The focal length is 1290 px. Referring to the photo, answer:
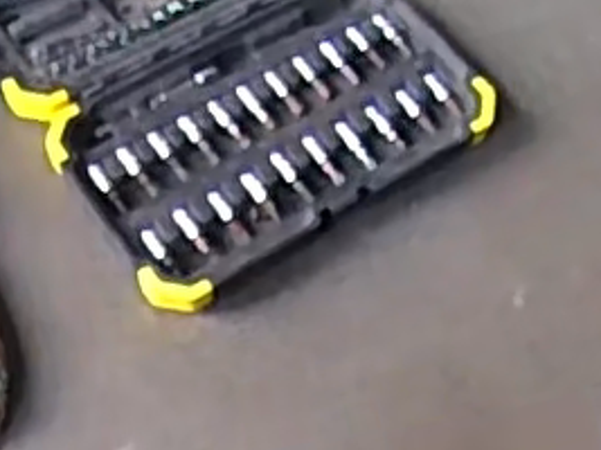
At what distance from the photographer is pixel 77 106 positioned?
2.632 feet

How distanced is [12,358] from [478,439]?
0.27 metres

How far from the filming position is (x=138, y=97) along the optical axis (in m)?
0.82

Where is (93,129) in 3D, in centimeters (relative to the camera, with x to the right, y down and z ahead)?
(-13.1, -6.0, 80.9)

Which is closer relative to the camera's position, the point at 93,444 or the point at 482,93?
the point at 93,444

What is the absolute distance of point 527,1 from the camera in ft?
3.01

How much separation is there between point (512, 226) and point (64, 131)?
0.29 metres

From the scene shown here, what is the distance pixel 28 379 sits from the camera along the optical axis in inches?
29.04

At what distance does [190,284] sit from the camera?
29.50 inches

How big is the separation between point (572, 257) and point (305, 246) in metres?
0.17

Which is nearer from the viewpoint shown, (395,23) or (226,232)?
(226,232)

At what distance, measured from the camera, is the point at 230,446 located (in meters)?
0.73

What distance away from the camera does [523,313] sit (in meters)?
0.78

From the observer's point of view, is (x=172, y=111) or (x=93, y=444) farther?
(x=172, y=111)

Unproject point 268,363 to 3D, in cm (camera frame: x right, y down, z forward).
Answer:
(-1.8, 8.0, 75.1)

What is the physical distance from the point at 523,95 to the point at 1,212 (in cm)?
35.1

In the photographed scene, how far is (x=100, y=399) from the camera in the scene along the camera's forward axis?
0.73 m

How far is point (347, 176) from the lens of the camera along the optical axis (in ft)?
2.65

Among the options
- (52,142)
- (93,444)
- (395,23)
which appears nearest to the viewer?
(93,444)

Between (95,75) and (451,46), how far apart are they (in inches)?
9.35

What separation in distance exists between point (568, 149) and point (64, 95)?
0.33 m

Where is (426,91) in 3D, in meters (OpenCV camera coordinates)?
(0.083, -0.088, 0.848)

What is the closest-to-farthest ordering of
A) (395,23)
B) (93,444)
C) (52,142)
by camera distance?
(93,444) < (52,142) < (395,23)
